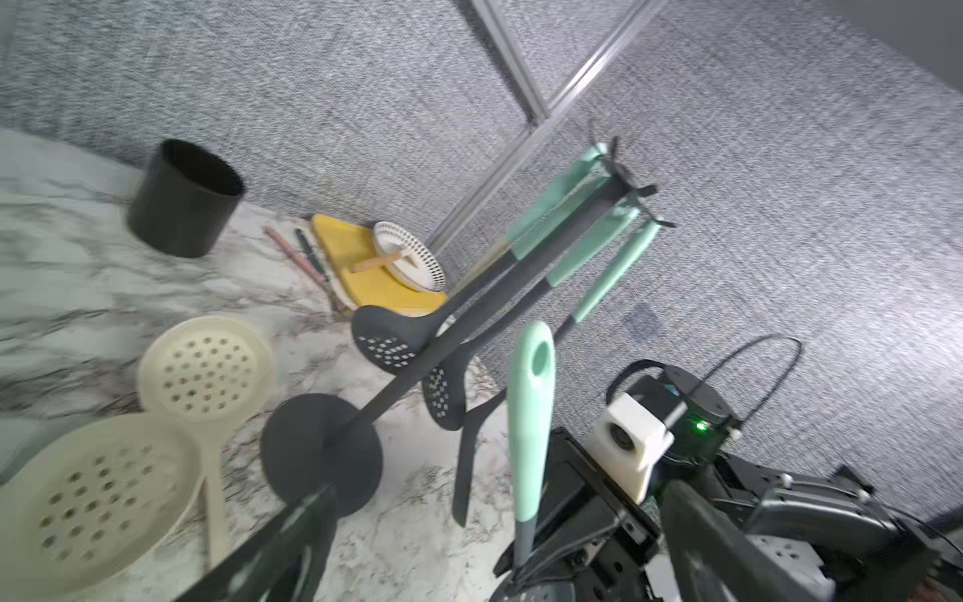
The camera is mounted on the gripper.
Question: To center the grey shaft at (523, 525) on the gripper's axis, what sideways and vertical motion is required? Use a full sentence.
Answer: To center the grey shaft at (523, 525) on the tool axis, the gripper moves 16 millimetres right and 88 millimetres down.

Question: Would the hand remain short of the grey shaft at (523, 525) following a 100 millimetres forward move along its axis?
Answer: Nope

